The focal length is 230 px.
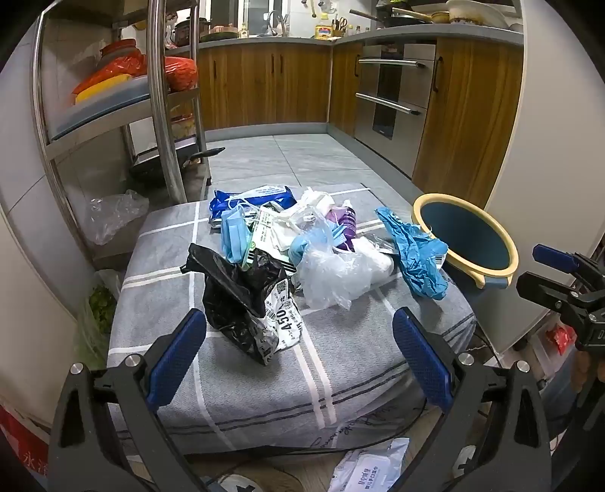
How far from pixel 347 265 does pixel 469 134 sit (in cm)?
67.1

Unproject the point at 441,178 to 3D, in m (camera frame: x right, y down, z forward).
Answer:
(0.515, -0.252, 0.701)

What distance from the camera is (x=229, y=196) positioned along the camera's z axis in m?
0.424

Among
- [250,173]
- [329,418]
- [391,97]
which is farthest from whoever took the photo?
[250,173]

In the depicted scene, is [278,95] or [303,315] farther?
[278,95]

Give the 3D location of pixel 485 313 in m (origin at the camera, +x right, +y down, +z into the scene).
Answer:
(0.509, 0.179, 0.465)

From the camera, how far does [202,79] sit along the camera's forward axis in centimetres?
119.3

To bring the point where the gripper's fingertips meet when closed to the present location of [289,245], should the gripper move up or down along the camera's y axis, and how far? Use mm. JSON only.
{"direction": "up", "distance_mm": 38}

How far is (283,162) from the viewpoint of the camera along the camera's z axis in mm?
1212

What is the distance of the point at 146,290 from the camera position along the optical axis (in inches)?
11.00

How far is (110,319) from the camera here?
1.232 feet

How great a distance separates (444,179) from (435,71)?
0.420 m

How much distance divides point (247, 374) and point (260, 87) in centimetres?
172.1

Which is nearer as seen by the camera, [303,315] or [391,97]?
[303,315]

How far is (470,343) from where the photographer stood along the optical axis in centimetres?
44.6

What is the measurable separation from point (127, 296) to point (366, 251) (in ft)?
1.133

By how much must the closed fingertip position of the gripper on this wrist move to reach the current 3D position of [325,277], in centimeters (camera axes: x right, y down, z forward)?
(2.8, -0.4, 10.8)

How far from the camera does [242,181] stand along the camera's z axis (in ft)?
3.387

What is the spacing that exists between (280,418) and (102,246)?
0.673m

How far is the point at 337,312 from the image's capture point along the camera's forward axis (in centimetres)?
27.6

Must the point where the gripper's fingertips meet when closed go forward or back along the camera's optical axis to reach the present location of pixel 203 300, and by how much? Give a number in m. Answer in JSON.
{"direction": "forward", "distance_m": 0.079}

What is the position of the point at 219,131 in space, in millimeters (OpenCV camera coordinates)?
(-594, -865, 1506)

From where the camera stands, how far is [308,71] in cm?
133.0

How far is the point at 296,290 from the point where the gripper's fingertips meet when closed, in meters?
0.166

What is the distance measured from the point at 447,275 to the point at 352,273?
199 mm

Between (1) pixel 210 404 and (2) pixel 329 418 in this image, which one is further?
(2) pixel 329 418

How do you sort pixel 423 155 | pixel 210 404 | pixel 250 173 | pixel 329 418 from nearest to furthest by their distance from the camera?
pixel 210 404
pixel 329 418
pixel 423 155
pixel 250 173
